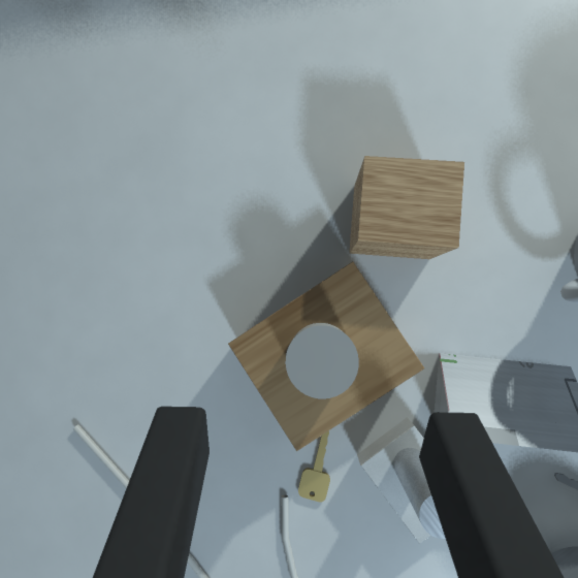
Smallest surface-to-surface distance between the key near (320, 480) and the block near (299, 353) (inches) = 0.3
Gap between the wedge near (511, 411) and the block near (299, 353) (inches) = 0.7
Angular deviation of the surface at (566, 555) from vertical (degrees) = 0
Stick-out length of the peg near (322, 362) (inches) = 1.3
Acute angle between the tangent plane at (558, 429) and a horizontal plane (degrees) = 41
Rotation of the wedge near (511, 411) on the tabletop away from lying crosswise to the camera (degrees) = 6
